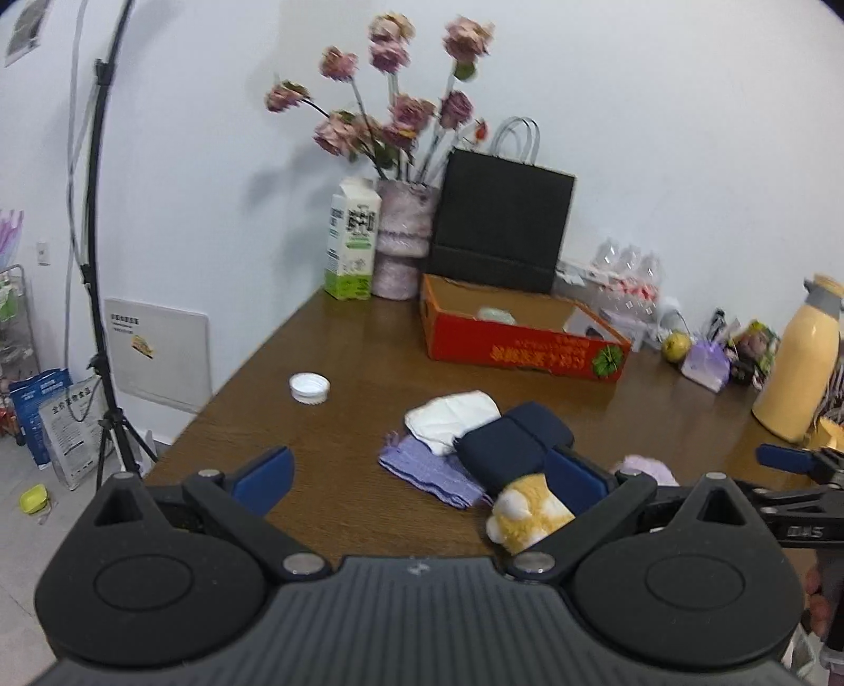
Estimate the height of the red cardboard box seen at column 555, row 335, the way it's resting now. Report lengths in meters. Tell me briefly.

Its top is 0.073 meters up.

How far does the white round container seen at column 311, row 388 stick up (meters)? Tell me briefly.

It's 0.018 meters tall.

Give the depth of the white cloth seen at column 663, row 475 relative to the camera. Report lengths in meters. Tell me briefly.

The white cloth seen at column 663, row 475 sits about 0.310 meters away.

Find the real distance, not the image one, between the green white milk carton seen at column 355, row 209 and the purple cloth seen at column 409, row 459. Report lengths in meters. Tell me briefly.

It comes to 0.516 meters.

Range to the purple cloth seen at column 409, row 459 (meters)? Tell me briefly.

I'd estimate 0.345 meters.

